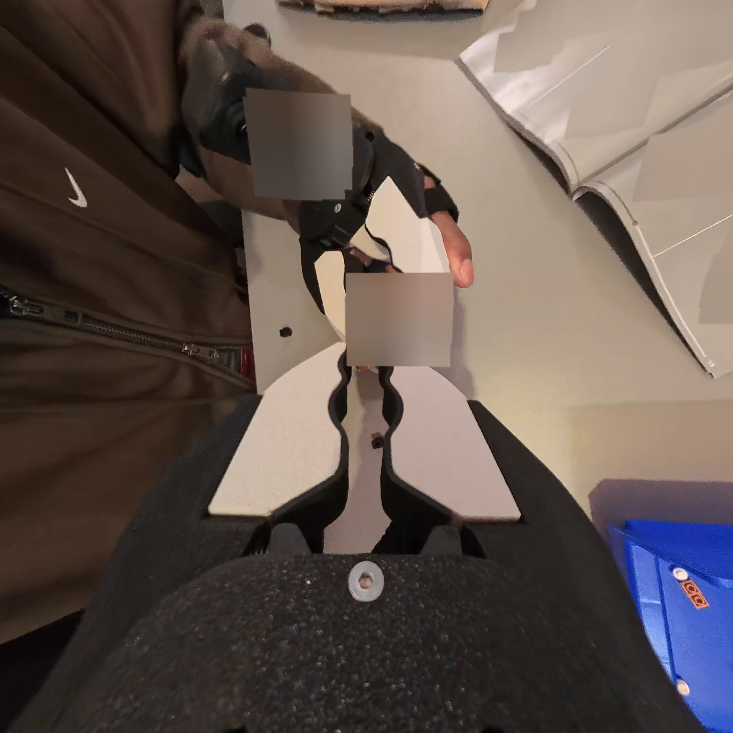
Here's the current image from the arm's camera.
how far is pixel (141, 193) from pixel (101, 491) in real life
Tell me briefly.

That's roughly 26.6 centimeters.

farther from camera: pixel (361, 492) than pixel (91, 413)?

Yep

Depth check: which is nearer the camera, pixel (159, 474) or pixel (101, 491)? Tell me briefly.

pixel (101, 491)

